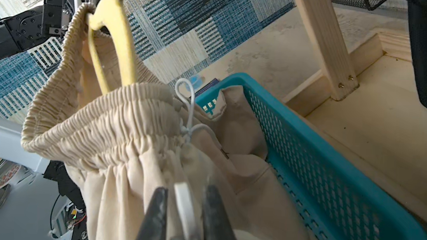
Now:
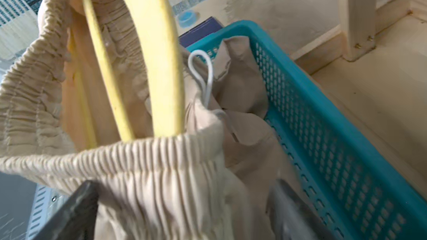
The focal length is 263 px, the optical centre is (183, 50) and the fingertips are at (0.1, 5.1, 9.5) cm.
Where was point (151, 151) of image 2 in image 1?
[117, 95]
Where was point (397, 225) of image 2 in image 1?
[376, 227]
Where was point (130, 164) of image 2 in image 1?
[106, 105]
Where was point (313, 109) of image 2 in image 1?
[298, 138]
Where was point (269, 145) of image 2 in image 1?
[265, 178]
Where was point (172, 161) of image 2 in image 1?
[128, 97]
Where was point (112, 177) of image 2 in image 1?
[97, 119]
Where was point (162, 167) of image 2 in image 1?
[123, 102]
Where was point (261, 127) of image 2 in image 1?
[257, 163]
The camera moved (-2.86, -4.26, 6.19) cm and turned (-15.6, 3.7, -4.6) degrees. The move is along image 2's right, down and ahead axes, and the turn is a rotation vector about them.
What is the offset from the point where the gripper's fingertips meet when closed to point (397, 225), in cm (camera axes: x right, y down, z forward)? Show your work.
Match in image 1: (376, 227)
Lens distortion: small
Corrected for the turn = (376, 227) rotated by (15.6, -3.7, 4.6) degrees = (319, 144)
Disparity in y = 144 − 225 = -81 px
Pixels from centre = 144 − 50 = 94 px
Depth = (focal length × move down − pixels from centre × move ahead) ÷ disparity = (263 × (-4.26) − 94 × 6.19) ÷ (-81) = (-1120.38 − 581.86) ÷ (-81) = -1702.24 ÷ (-81) = 21.0 cm
Right of the camera ≈ 17.2 cm
Down from the camera ≈ 13.1 cm
From the fingertips = (right, down, depth) − fingertips = (17.2, 13.1, 21.0) − (0.1, 5.1, 9.5) = (17.1, 8.0, 11.5) cm
Would the fingertips close on that exact spot? no
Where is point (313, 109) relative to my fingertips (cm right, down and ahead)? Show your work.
Match in image 1: (298, 138)
Lens distortion: small
Corrected for the turn = (298, 138) rotated by (15.6, -3.7, 4.6) degrees = (269, 70)
Disparity in x = 269 − 313 = -44 px
Pixels from centre = 269 − 183 = 86 px
Depth = (focal length × move right − pixels from centre × move ahead) ÷ disparity = (263 × (-2.86) − 86 × 6.19) ÷ (-44) = (-752.18 − 532.34) ÷ (-44) = -1284.52 ÷ (-44) = 29.2 cm
Right of the camera ≈ 14.4 cm
Down from the camera ≈ 6.2 cm
From the fingertips = (right, down, depth) − fingertips = (14.4, 6.2, 29.2) − (0.1, 5.1, 9.5) = (14.3, 1.1, 19.7) cm
Would the fingertips close on that exact spot? no
